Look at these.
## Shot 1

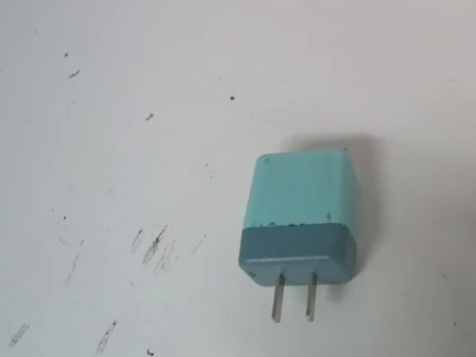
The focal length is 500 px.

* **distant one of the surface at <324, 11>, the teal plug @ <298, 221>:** surface at <324, 11>
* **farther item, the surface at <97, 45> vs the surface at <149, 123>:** surface at <97, 45>
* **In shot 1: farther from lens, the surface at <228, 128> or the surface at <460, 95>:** surface at <228, 128>
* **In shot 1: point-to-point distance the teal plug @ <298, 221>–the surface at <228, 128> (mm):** 83
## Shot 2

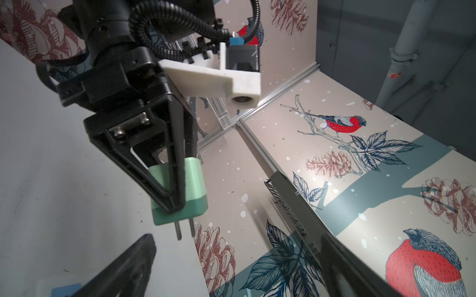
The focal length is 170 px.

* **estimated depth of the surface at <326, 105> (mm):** 822
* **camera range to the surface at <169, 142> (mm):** 123
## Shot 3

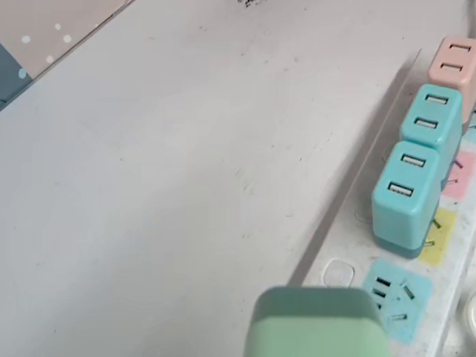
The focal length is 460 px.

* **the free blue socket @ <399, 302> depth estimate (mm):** 239
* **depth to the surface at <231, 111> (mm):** 400
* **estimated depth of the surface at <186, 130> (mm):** 404
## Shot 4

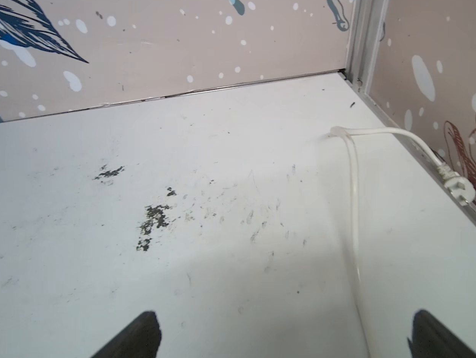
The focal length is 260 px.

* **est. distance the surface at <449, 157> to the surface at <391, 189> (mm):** 121
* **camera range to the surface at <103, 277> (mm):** 226
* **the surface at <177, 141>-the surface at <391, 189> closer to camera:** surface at <391, 189>
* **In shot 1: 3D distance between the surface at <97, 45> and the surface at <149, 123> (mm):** 72
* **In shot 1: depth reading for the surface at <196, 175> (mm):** 253
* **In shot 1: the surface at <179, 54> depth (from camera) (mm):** 295
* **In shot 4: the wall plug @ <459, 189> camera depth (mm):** 246
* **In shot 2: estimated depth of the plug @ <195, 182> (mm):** 137
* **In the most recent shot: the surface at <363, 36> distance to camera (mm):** 389
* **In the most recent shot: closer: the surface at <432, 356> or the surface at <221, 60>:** surface at <432, 356>
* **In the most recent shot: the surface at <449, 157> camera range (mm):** 275
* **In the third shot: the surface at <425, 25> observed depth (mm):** 383
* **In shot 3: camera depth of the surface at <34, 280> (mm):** 367
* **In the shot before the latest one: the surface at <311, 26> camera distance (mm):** 431
